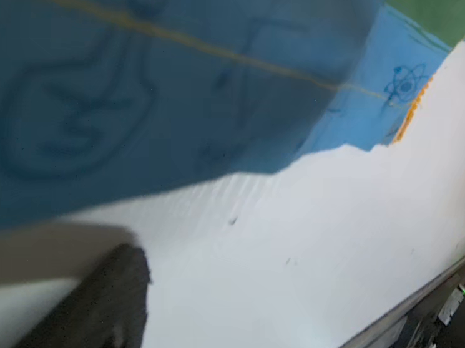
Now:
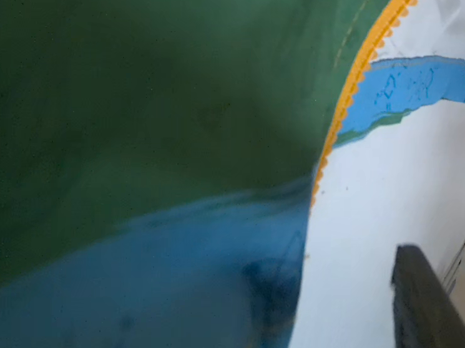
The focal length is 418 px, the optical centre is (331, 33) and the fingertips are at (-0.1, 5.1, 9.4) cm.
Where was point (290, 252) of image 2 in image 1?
[417, 70]
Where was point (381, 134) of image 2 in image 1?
out of view
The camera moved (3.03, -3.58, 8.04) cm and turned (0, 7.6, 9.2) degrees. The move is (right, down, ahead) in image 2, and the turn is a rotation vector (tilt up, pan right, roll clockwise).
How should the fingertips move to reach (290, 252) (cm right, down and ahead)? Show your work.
Same point in image 1: (417, 70)
Lens distortion: small
Corrected for the turn = (417, 70) rotated by (0, -7.6, -9.2) degrees = (365, 60)
Parallax in y = 60 − 252 = -192 px
Pixels from centre = 60 − 33 = 27 px
Depth = (focal length × move down − pixels from centre × move ahead) ÷ parallax = (418 × (-3.58) − 27 × 8.04) ÷ (-192) = (-1496.44 − 217.08) ÷ (-192) = -1713.52 ÷ (-192) = 8.9 cm
Right of the camera ≈ -0.9 cm
Down from the camera ≈ 4.4 cm
From the fingertips = (right, down, depth) − fingertips = (-0.9, 4.4, 8.9) − (-0.1, 5.1, 9.4) = (-0.8, -0.7, -0.5) cm
Between the fingers? yes
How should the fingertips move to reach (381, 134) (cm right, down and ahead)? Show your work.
Same point in image 1: out of view, so can't triangulate
Depth ≈ 15.6 cm
Right of the camera ≈ 1.8 cm
Down from the camera ≈ 3.5 cm
From the fingertips = (right, down, depth) − fingertips = (1.8, 3.5, 15.6) − (-0.1, 5.1, 9.4) = (1.9, -1.6, 6.2) cm
Between the fingers? no
